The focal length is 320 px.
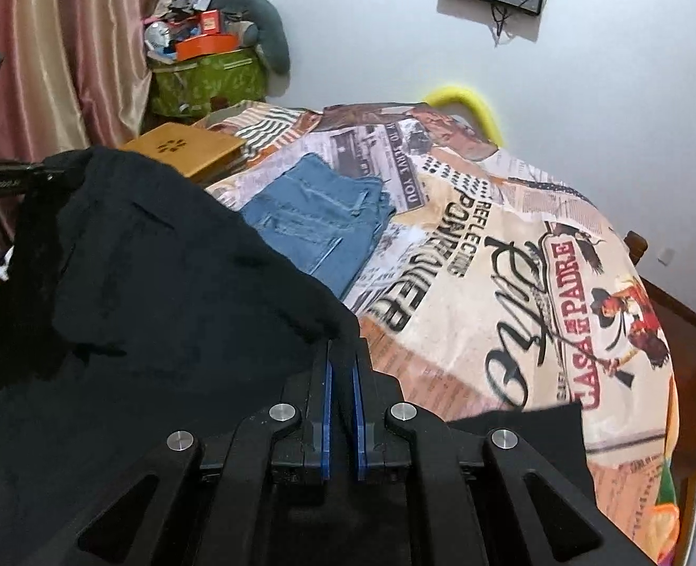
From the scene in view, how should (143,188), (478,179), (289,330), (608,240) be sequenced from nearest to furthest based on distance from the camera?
(289,330) → (143,188) → (608,240) → (478,179)

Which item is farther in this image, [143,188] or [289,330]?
[143,188]

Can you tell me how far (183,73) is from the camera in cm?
110.1

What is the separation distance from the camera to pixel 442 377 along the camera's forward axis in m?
0.28

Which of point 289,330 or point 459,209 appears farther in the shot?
point 459,209

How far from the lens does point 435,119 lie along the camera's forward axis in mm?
599

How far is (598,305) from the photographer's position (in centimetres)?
33.3

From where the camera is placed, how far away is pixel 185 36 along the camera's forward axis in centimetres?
109.6

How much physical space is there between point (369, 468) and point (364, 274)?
0.32 metres

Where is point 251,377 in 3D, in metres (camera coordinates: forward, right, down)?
(0.128, -0.040, 0.040)

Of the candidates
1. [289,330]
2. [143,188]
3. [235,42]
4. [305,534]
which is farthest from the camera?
[235,42]

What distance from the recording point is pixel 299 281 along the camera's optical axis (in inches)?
6.04

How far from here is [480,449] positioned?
6.9 cm

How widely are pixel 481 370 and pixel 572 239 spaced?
284mm

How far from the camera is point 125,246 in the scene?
160mm

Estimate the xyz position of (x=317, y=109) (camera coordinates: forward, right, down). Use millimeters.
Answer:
(1472, -149, -874)

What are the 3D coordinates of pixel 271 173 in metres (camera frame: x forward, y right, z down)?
(0.530, -0.132, -0.189)

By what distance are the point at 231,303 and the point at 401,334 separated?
18.9 centimetres

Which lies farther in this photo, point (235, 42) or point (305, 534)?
point (235, 42)

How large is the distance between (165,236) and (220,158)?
0.57 m

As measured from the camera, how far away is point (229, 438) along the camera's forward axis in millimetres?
70

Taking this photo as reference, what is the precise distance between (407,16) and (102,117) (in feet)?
4.81

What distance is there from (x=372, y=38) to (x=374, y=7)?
15.2 cm
